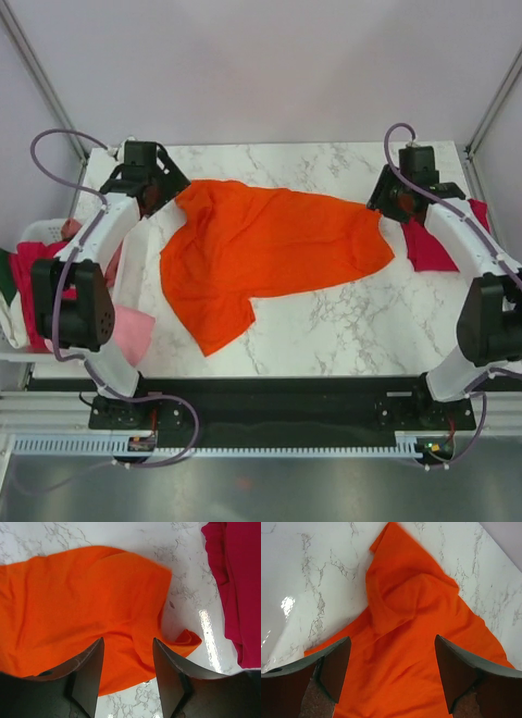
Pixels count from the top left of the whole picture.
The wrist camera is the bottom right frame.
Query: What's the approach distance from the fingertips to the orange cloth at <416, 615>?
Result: 0.119 meters
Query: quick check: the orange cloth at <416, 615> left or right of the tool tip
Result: right
